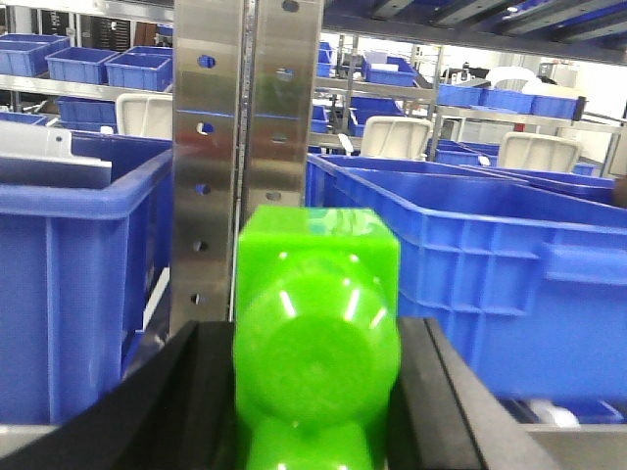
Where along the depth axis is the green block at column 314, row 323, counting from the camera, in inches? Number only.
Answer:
3.1
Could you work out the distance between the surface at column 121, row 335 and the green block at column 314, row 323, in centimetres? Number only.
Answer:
33.0
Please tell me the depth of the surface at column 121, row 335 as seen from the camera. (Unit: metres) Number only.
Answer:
0.368
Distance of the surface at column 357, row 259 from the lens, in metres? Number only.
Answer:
0.093
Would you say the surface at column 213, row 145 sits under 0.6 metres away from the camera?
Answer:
yes
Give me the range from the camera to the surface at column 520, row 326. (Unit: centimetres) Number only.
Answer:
39.4
